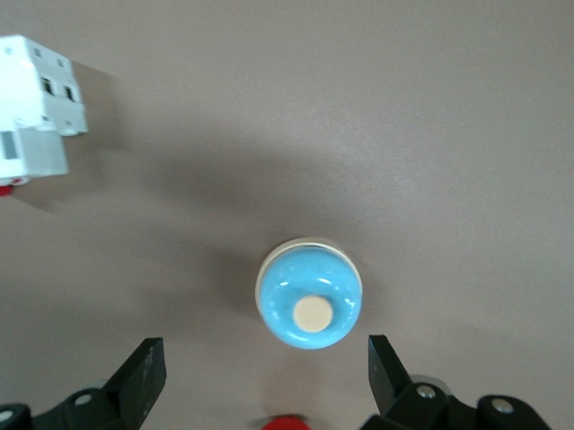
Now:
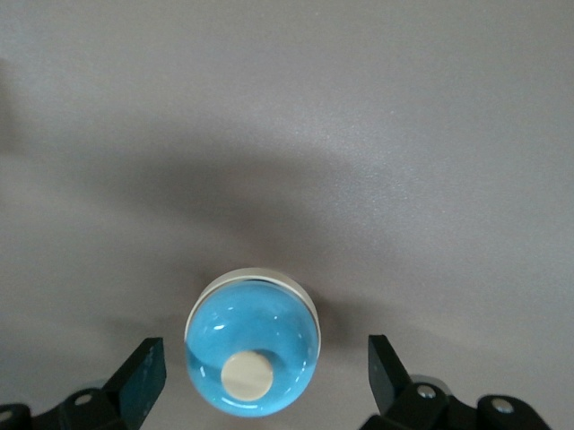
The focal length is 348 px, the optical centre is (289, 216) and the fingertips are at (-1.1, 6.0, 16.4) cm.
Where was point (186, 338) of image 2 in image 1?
[259, 292]
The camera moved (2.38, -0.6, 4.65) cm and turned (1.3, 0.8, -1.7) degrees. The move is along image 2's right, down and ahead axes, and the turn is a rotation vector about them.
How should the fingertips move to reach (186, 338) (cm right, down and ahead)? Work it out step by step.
Same point in image 1: (259, 292)
Lens distortion: small
With the camera's turn undone = (259, 292) rotated by (-1.3, -0.8, 1.7) degrees = (252, 299)
Parallax in x = 252 - 186 = 66 px
Pixels from centre = 252 - 289 = -37 px
Depth = (focal length × move right - pixels from centre × move ahead) / parallax = (348 × 2.38 - (-37) × 4.65) / 66 = (828.24 - (-172.05)) / 66 = 1000.29 / 66 = 15.2 cm
Right of the camera = (x - centre x) × depth / focal length = (186 - 289) × 15.2 / 348 = -4.5 cm
Down from the camera = (y - centre y) × depth / focal length = (338 - 216) × 15.2 / 348 = 5.3 cm
From the fingertips = (right, down, depth) - fingertips = (-4.5, 5.3, 15.2) - (-1.1, 6.0, 16.4) = (-3.4, -0.7, -1.2) cm
Between the fingers? maybe
